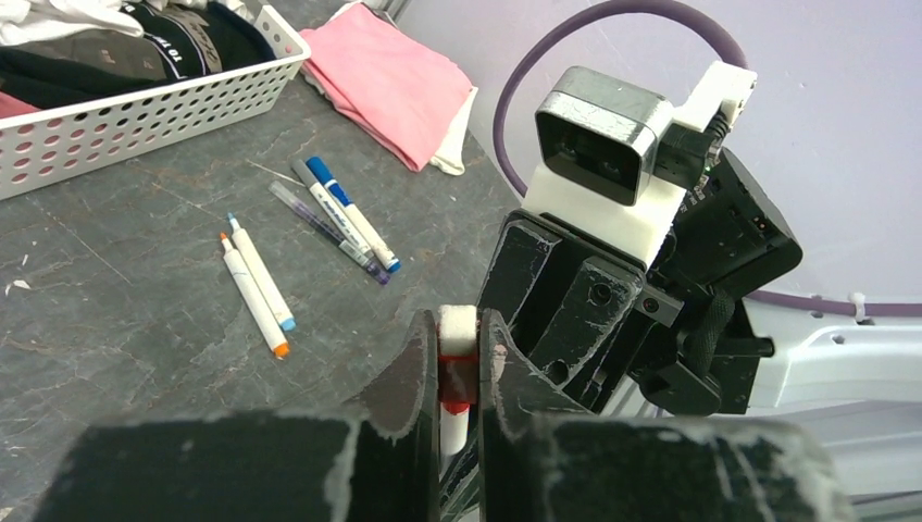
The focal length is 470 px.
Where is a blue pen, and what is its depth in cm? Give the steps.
Location: (315, 163)
Opposite edges: (311, 159), (396, 270)
Size in pixels = sqrt((396 - 311)^2 + (270 - 159)^2) = 140 px
True size ≈ 14.2 cm
Depth = focal length * true size / size in pixels = 470 * 14.2 / 140 = 47.7 cm
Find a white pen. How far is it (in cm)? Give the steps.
Location: (273, 336)
Opposite edges: (221, 236), (284, 356)
Size in pixels = sqrt((284 - 221)^2 + (356 - 236)^2) = 136 px
True size ≈ 11.0 cm
Depth = focal length * true size / size in pixels = 470 * 11.0 / 136 = 38.0 cm
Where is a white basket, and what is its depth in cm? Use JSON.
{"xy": [62, 141], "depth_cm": 28.9}
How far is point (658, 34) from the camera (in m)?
0.610
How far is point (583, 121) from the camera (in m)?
0.157
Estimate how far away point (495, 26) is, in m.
0.734
